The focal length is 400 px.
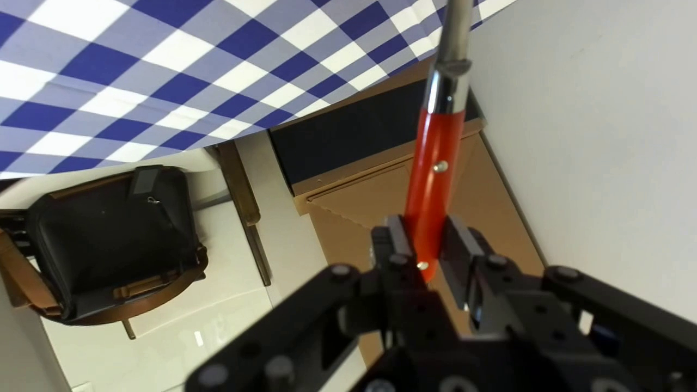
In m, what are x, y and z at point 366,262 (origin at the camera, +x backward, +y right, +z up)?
(-1.070, 0.050, -0.178)

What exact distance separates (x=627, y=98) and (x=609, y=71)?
0.175ft

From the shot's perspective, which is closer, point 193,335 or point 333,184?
point 333,184

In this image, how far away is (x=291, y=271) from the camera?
1.326m

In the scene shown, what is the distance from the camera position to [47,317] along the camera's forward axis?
0.890 metres

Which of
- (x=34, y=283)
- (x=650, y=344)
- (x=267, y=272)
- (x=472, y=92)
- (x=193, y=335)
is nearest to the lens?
(x=650, y=344)

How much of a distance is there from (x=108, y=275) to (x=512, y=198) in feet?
3.419

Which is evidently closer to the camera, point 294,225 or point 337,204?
point 337,204

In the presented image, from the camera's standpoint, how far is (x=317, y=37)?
38.9cm

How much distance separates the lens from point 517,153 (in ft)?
3.190

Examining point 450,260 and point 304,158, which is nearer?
point 450,260

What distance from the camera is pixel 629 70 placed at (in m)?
0.623

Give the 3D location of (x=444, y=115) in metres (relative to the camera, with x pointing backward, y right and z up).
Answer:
(-0.129, 0.031, 0.026)

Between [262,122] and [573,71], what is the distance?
575 mm

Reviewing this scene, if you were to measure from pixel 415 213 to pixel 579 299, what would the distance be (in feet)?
0.199

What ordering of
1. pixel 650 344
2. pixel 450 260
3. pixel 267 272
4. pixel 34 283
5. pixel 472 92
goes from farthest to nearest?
pixel 267 272 > pixel 472 92 > pixel 34 283 > pixel 450 260 > pixel 650 344

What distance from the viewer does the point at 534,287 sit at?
0.119 metres

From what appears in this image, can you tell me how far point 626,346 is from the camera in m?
0.103

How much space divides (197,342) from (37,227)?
770mm

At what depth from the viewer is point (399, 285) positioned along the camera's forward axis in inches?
4.51

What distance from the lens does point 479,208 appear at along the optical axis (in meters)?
1.054

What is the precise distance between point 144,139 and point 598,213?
0.807 m

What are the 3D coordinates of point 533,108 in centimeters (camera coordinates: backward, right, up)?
(-86.6, 40.2, 19.0)
